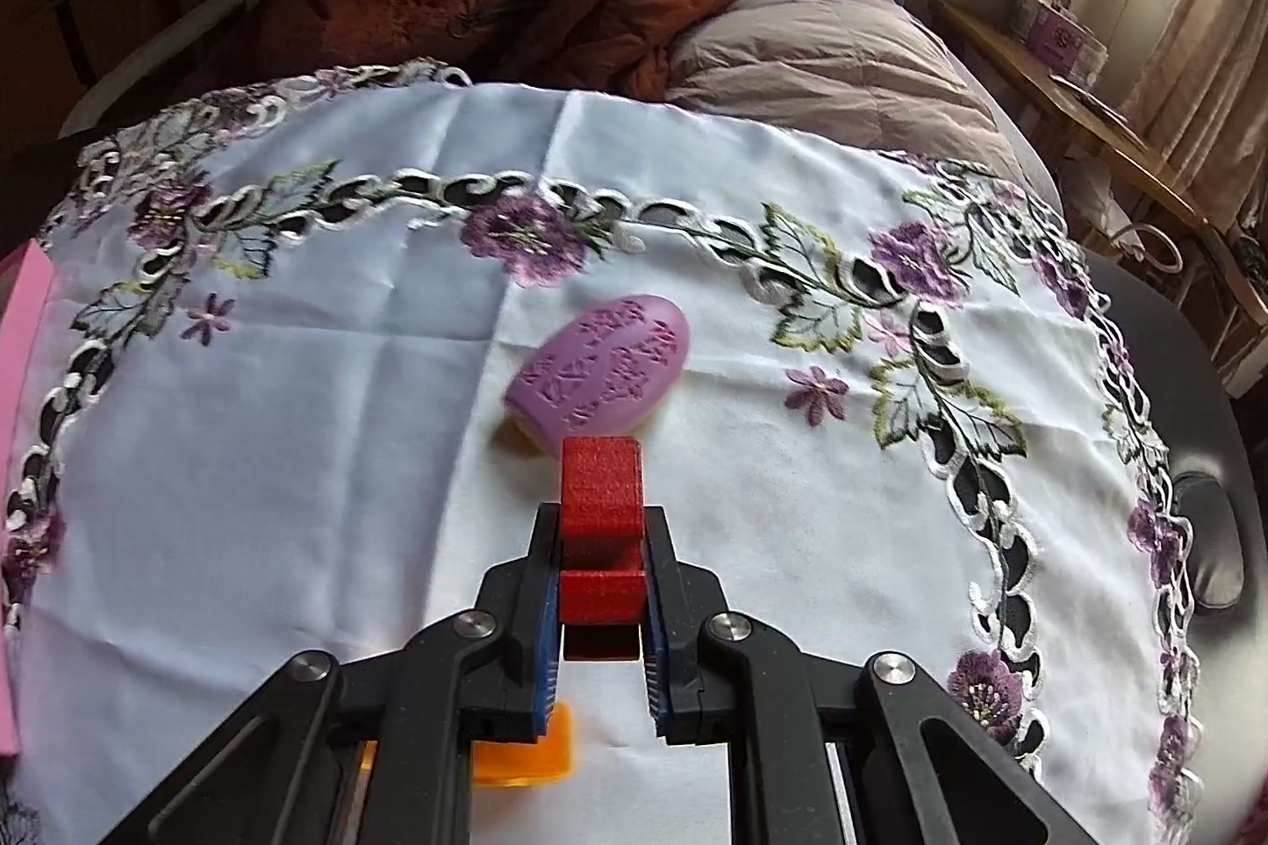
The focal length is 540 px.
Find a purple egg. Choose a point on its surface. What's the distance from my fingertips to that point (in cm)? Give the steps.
Where the fingertips would meet: pixel (602, 528), depth ≈ 12.9 cm
Purple egg: pixel (598, 373), depth ≈ 17.6 cm
Ahead = object depth - fingertip depth = 17.6 - 12.9 = 4.7 cm
Right of the fingertips ≈ -0.1 cm
Down from the fingertips ≈ -3.9 cm
Distance = sqrt(ahead^2 + right^2 + down^2) = sqrt(4.7^2 + (-0.1)^2 + (-3.9)^2) = 6.1 cm
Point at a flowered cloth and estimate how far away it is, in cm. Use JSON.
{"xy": [906, 445], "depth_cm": 19.8}
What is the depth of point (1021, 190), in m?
0.328
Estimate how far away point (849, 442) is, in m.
0.198
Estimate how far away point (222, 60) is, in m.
0.545
